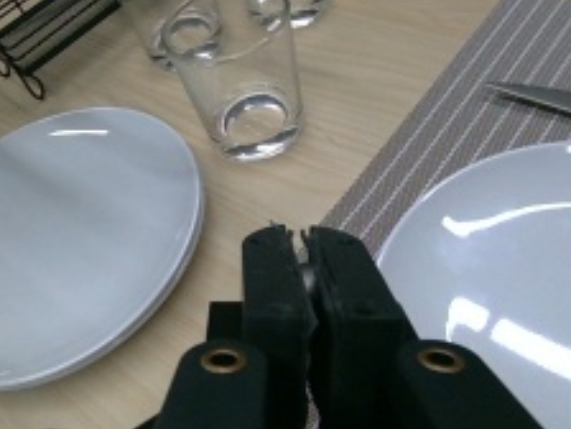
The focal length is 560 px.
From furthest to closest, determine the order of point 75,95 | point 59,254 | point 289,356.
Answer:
point 75,95, point 59,254, point 289,356

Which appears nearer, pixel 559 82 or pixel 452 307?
pixel 452 307

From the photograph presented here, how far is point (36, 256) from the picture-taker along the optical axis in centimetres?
33.5

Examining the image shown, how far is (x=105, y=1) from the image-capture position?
0.50m

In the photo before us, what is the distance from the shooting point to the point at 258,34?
0.35 metres

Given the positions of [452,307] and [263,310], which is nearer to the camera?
[263,310]

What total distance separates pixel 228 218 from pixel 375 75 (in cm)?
14.6

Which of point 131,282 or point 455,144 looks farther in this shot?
point 455,144

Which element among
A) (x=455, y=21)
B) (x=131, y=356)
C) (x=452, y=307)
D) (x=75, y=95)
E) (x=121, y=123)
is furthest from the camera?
(x=75, y=95)

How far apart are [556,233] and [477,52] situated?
0.15 meters

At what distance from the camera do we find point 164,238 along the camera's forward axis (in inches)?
12.44

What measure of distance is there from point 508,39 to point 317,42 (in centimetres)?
13.0

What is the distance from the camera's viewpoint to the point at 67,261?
1.076 feet

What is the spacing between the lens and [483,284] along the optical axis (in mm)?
270

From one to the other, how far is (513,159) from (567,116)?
61mm

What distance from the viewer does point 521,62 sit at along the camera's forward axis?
0.36 metres

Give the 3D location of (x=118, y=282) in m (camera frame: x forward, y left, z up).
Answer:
(0.310, 0.096, -0.039)

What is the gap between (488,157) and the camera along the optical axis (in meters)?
0.30

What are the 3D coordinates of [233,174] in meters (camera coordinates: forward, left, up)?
(0.353, 0.034, 0.025)

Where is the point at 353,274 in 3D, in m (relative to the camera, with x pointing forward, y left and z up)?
(0.089, -0.011, -0.010)

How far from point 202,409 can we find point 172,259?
242 mm

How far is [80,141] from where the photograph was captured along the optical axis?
0.38 m

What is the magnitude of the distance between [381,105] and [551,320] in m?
0.17
